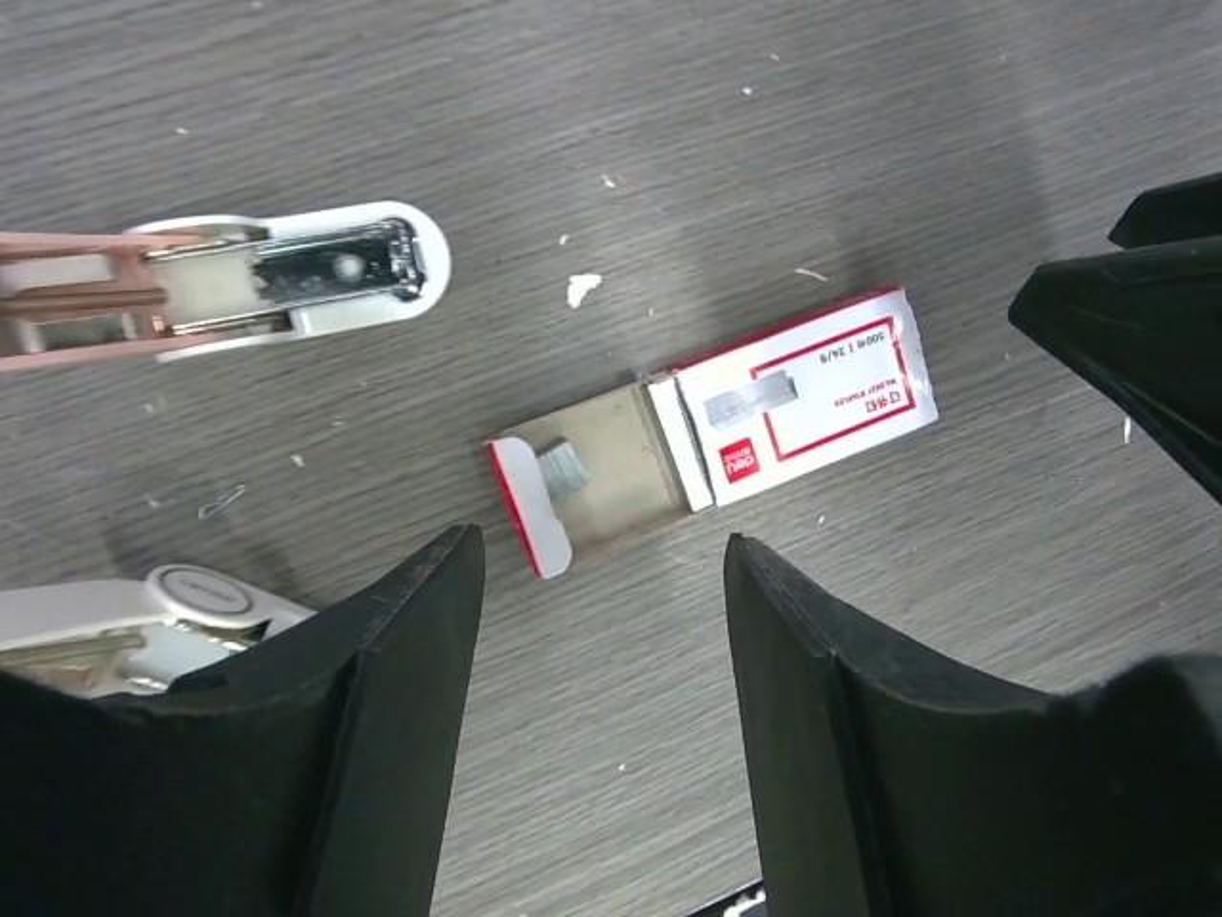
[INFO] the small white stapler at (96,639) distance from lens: 15.2 centimetres
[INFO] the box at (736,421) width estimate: 3.9 centimetres
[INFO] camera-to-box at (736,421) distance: 19.6 centimetres
